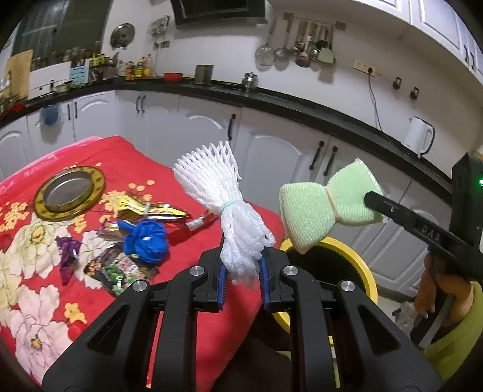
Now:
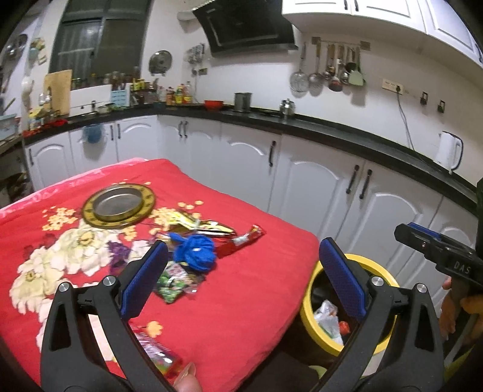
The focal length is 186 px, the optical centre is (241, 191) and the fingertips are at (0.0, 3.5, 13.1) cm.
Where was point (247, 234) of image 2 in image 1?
[202, 217]
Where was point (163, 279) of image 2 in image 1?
[114, 276]
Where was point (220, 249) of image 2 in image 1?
[173, 235]
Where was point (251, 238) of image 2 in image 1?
[207, 220]
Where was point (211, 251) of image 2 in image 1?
[162, 239]
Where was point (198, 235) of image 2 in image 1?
[149, 221]
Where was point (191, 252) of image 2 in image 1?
[141, 242]
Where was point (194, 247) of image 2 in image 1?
[144, 236]
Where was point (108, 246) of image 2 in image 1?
[56, 242]
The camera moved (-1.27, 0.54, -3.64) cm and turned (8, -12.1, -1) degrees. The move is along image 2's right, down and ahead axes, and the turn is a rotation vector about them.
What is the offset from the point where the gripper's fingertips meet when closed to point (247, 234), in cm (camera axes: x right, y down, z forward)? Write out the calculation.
Same point in image 1: (202, 217)
Lens distortion: small
With the camera's turn undone = (202, 217) rotated by (-8, 12.1, 1) degrees = (241, 243)
Parallax in y = 243 − 234 = 9 px, too small to triangulate
Estimated depth ≈ 34.4 cm
Right of the camera ≈ 1.2 cm
Down from the camera ≈ 8.1 cm
Offset = (right, down, depth) − fingertips = (1.2, 8.1, 34.4) − (0.0, 3.5, 13.1) = (1.2, 4.6, 21.3) cm
Is that point where the fingertips would close? no
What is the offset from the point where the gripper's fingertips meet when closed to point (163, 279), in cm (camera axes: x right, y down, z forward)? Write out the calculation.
Same point in image 1: (114, 276)
Lens distortion: too large to triangulate
Estimated depth ≈ 22.8 cm
Right of the camera ≈ -11.2 cm
Down from the camera ≈ 12.6 cm
Offset = (right, down, depth) − fingertips = (-11.2, 12.6, 22.8) − (0.0, 3.5, 13.1) = (-11.2, 9.1, 9.7) cm
Is that point where the fingertips would close? no
